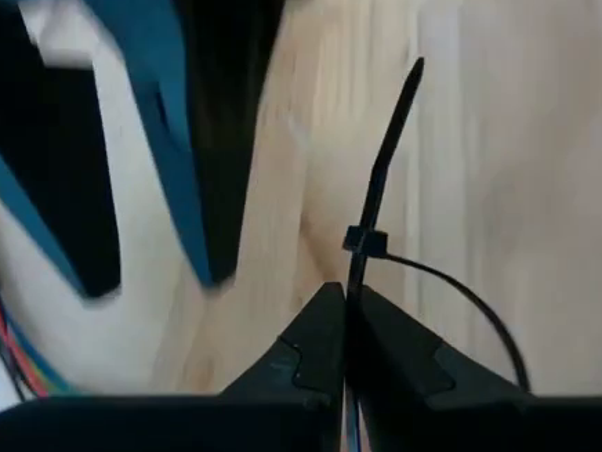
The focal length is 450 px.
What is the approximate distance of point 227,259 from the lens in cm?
12.2

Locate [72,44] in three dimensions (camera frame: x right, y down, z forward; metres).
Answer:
(-0.143, -0.113, 0.279)

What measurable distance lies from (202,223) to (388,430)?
0.06m

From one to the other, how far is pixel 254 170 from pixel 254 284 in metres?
0.06

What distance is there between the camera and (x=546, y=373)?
0.16 m

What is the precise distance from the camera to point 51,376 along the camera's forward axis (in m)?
0.20

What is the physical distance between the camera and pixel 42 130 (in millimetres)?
127

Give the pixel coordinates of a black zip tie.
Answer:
[374,208]

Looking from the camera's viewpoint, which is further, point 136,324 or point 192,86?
point 136,324

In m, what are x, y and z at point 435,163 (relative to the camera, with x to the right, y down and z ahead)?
(0.061, -0.028, 0.203)

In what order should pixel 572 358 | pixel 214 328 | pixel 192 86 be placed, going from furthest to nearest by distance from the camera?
pixel 214 328 > pixel 572 358 > pixel 192 86

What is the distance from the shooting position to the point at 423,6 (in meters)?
0.24

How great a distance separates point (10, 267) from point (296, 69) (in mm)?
177

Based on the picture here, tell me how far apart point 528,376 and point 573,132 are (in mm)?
110

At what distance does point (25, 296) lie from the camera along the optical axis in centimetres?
21.4

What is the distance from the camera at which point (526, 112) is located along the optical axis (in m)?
0.20

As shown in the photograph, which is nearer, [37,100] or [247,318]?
[37,100]

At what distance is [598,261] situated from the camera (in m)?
0.17
